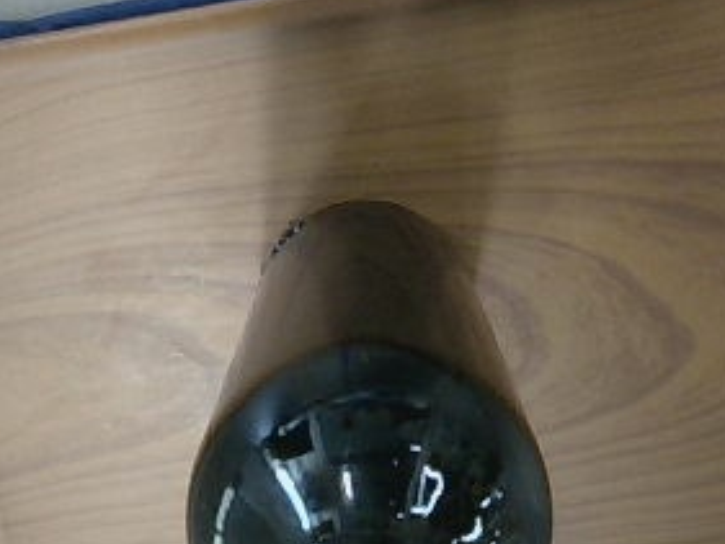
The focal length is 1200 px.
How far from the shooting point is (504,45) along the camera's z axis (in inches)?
14.28

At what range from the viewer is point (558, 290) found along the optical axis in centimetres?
38.5

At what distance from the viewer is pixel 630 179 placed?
375mm

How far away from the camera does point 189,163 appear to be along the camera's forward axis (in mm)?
371

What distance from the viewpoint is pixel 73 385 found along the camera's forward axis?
0.39m

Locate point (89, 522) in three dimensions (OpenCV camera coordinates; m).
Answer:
(-0.093, 0.085, 0.405)

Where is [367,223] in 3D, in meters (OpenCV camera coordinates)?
(0.001, -0.014, 0.350)

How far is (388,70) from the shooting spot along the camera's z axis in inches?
14.35

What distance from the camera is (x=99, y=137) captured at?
368mm

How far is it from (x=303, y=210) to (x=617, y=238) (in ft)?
0.33

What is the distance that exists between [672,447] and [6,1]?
0.26 meters

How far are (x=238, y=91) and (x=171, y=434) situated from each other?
4.58 inches

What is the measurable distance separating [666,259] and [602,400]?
0.05m

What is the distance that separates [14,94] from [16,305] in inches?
2.67

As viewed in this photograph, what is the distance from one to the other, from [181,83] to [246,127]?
2.3 centimetres

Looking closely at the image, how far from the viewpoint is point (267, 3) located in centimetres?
35.9

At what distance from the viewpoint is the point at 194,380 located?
0.39 metres

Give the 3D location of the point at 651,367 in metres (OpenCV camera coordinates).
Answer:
(0.094, 0.031, 0.393)
